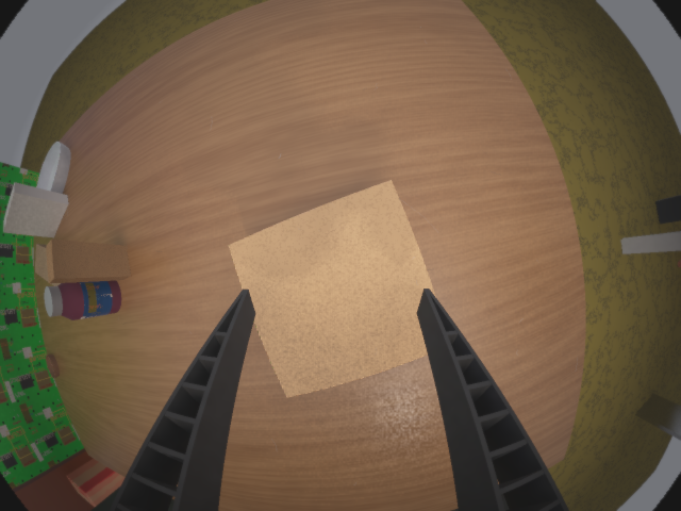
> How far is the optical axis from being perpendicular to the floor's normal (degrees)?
85
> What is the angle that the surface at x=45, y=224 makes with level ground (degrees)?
90
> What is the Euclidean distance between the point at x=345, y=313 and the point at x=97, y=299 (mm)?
265
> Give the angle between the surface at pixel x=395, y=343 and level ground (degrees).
0
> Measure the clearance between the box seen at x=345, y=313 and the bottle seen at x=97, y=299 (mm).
195
